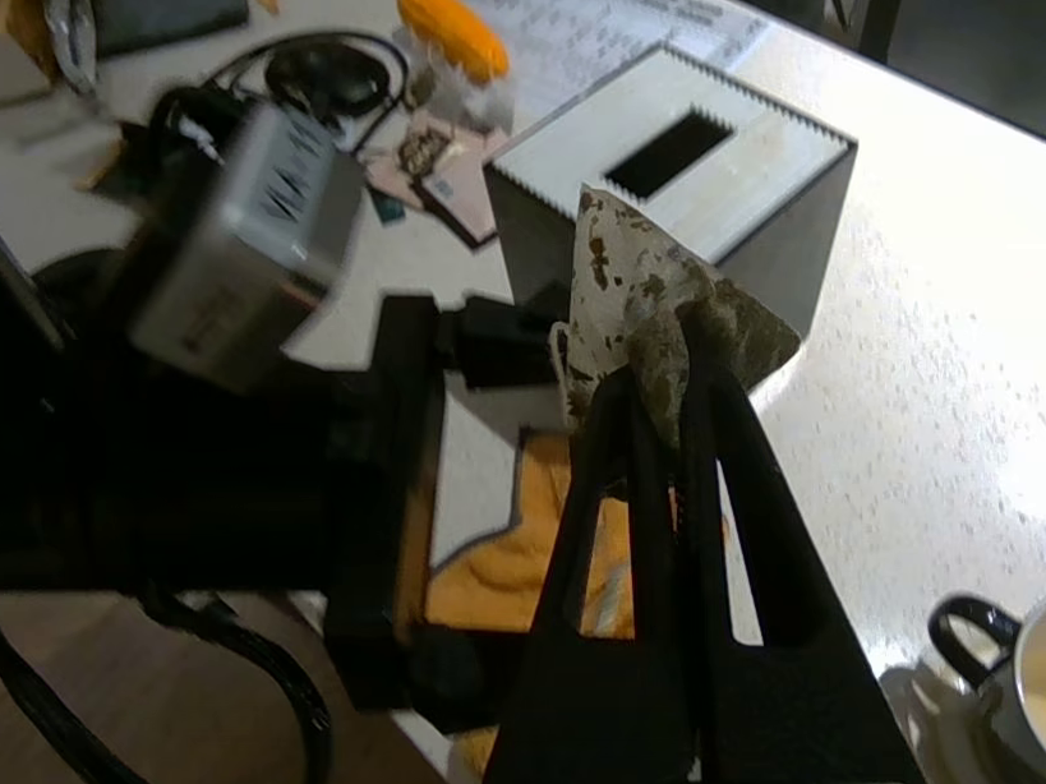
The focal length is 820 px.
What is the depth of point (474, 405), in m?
0.527
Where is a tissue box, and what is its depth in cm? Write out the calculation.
Location: (713, 157)
Endpoints: (489, 162), (841, 205)
Size in the image = sqrt((841 - 489)**2 + (205 - 162)**2) = 355 px
Actual size ~ 18.3 cm
Distance = focal length * actual size / size in the image = 820 * 18.3 / 355 = 42.3 cm
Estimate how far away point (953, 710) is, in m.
0.405
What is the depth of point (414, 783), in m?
1.191
